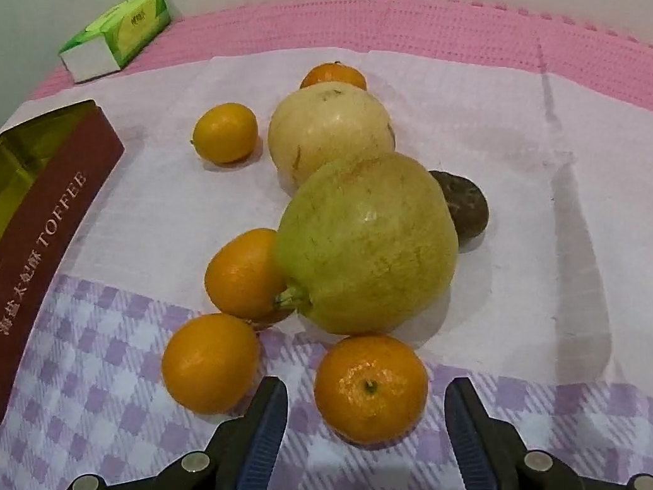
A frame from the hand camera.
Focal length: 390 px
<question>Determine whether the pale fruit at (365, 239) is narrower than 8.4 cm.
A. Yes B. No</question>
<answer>A</answer>
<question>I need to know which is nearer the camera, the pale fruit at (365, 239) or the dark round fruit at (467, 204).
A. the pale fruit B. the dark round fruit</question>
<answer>A</answer>
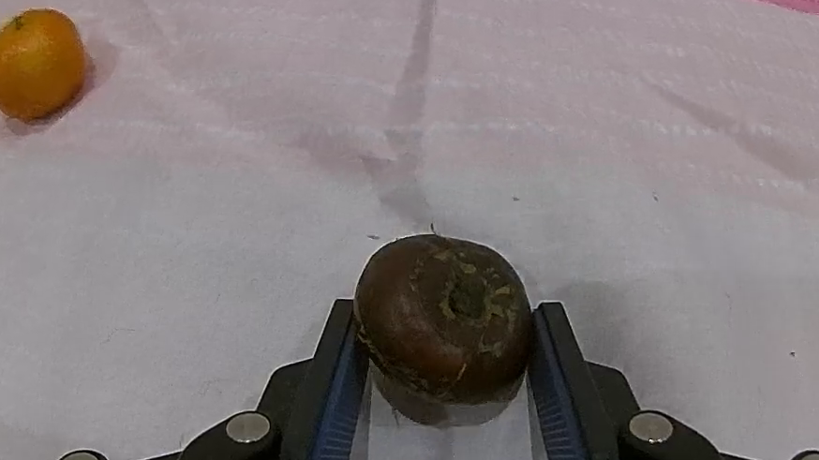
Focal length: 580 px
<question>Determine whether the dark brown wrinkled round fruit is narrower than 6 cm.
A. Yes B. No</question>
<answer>A</answer>
